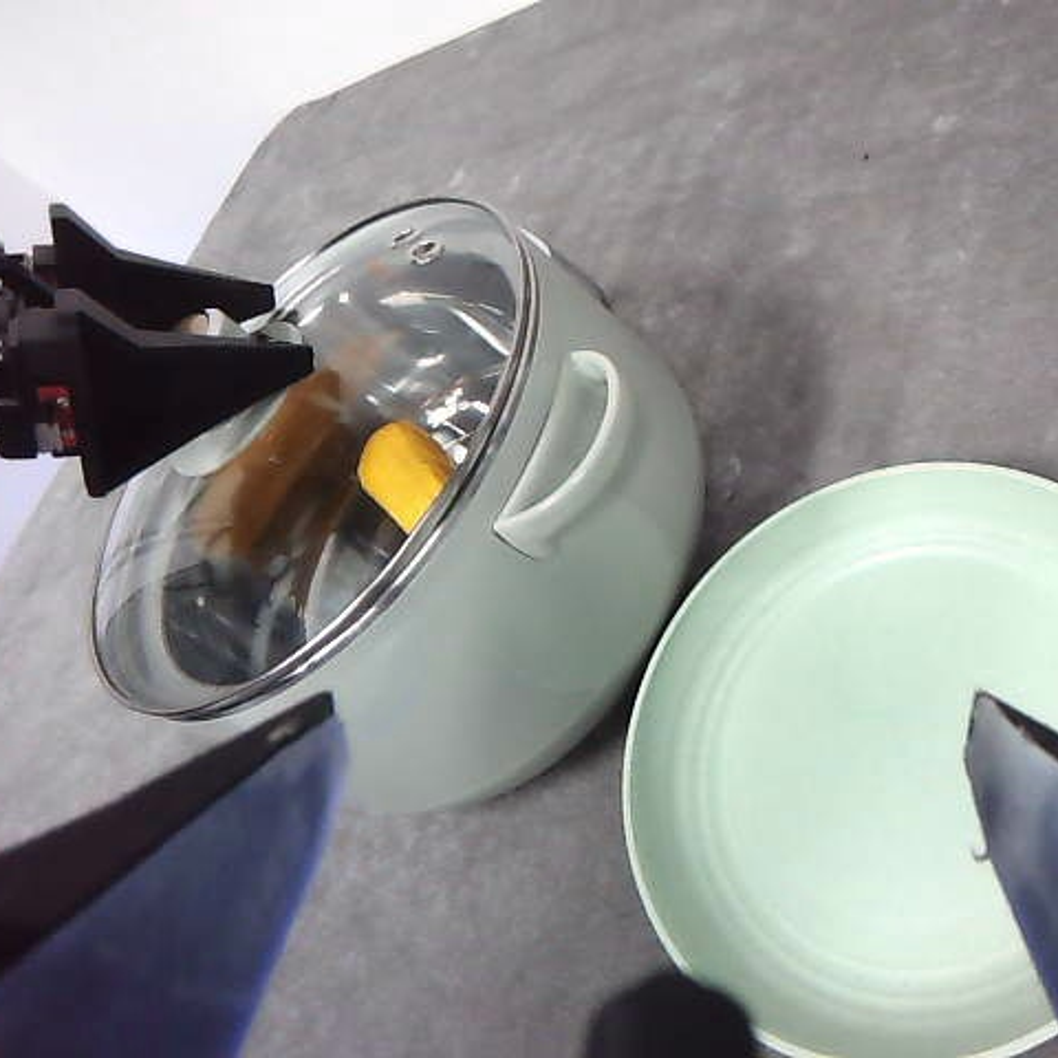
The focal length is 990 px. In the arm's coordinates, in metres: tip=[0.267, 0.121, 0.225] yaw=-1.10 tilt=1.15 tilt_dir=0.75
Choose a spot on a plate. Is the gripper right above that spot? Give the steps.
Plate: pixel (856, 880)
Where the gripper would land: (1044, 1052)
Offset right in the image ≈ 0.032 m (as if seen from straight overhead; perspective puts the point's pixel left of the landing spot)
Offset up in the image ≈ -0.036 m (as if seen from straight overhead; perspective puts the point's pixel above the landing spot)
Image right, in the arm's axes = (cos(yaw), sin(yaw)) = (cos(-1.10), sin(-1.10)) = (0.454, -0.891)
Image up, in the arm's axes = (-sin(yaw), cos(yaw)) = (0.891, 0.454)
Move = offset right · image right + offset up · image up = 0.032 · (0.454, -0.891) + (-0.036) · (0.891, 0.454) = (-0.018, -0.045) m
New position = tip + move = (0.267, 0.121) + (-0.018, -0.045) = (0.249, 0.076) m
Distance to move = √((-0.018)² + (-0.045)²) = 0.048 m
Lined up (within 0.02 m)? 0.048 ≥ 0.02, so no
